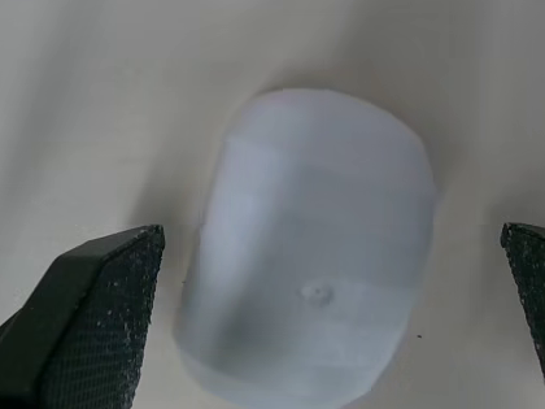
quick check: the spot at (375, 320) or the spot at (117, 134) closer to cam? the spot at (375, 320)
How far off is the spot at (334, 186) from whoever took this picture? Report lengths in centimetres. 8.8 centimeters
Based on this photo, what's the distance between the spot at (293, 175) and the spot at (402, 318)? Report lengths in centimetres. 3.5 centimeters
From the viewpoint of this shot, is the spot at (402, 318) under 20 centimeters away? yes
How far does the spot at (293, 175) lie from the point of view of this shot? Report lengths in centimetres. 8.7 centimeters
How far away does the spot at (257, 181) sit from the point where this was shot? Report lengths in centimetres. 8.9 centimeters
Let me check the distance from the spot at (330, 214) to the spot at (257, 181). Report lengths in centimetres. 1.4 centimeters
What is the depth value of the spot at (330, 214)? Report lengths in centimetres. 8.7 centimeters
